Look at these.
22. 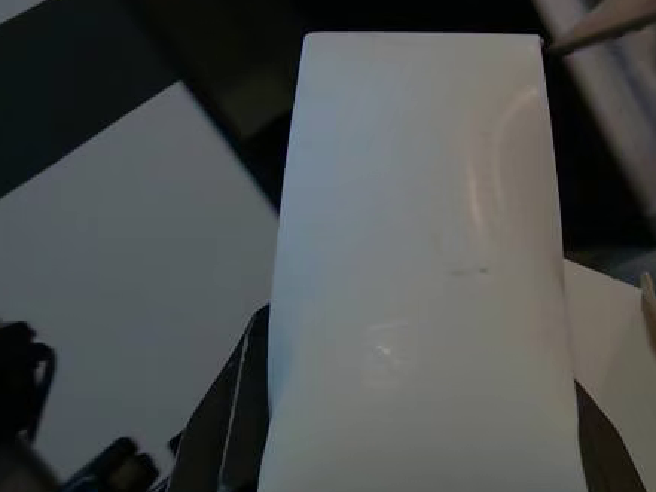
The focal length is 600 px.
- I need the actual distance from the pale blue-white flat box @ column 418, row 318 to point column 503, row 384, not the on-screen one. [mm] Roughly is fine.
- 12 mm
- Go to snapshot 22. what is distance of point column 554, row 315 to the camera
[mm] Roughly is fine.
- 71 mm
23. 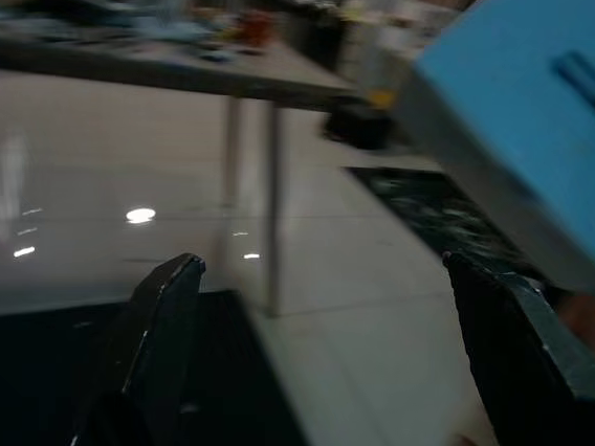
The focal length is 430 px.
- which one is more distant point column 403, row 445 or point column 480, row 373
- point column 403, row 445
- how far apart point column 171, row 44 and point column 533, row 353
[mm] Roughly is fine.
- 980 mm
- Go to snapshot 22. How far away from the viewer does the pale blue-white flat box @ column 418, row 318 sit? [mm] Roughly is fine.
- 69 mm
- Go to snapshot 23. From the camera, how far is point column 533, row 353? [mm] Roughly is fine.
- 74 mm
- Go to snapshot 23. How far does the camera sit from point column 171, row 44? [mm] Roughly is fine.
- 909 mm
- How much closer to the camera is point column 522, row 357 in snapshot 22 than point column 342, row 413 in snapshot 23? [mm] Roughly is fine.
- 901 mm
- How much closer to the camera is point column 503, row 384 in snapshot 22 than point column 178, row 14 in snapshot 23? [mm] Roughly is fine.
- 882 mm
